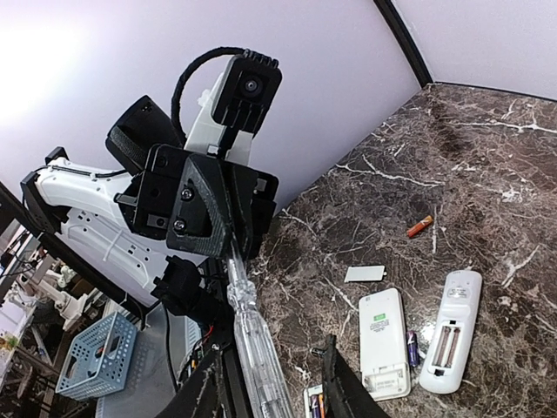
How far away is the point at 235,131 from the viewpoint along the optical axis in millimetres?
205

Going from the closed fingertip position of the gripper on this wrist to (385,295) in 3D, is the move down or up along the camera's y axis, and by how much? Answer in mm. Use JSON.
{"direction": "down", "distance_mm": 56}

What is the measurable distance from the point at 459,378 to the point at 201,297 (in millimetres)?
431

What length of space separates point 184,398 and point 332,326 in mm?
357

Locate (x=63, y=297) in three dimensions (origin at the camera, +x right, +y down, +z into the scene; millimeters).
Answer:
(-911, 386, 1055)

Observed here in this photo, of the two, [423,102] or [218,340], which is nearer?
[218,340]

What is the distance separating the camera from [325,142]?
2.326 feet

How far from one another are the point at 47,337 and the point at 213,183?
3761mm

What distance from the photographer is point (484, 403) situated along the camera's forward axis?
192 millimetres

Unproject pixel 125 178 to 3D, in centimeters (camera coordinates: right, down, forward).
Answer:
(-17.8, -3.9, 33.8)

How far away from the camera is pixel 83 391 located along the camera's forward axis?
56.3 cm

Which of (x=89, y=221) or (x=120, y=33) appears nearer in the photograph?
(x=89, y=221)

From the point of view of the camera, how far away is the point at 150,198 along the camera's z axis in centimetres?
19.8

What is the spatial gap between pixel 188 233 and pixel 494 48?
64.7cm

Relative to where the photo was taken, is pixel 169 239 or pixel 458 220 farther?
pixel 458 220

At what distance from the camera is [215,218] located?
0.15m

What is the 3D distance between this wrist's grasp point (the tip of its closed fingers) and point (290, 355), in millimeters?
336

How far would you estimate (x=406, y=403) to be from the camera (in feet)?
0.81

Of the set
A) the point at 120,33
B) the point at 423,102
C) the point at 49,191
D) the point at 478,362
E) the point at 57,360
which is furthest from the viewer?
the point at 57,360

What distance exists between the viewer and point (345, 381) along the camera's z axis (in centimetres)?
6.9

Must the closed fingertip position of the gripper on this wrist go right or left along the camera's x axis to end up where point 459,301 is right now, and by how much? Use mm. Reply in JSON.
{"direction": "right", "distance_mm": 205}

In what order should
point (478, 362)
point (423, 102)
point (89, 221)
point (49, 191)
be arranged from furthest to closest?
1. point (423, 102)
2. point (89, 221)
3. point (49, 191)
4. point (478, 362)

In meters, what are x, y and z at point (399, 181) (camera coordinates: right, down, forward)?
(0.231, -0.050, 0.495)

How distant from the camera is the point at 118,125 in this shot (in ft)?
0.78

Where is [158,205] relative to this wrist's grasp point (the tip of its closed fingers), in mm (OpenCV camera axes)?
(-79, -55, 108)

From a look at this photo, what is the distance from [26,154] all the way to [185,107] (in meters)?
0.40

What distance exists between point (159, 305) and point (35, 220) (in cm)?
42.4
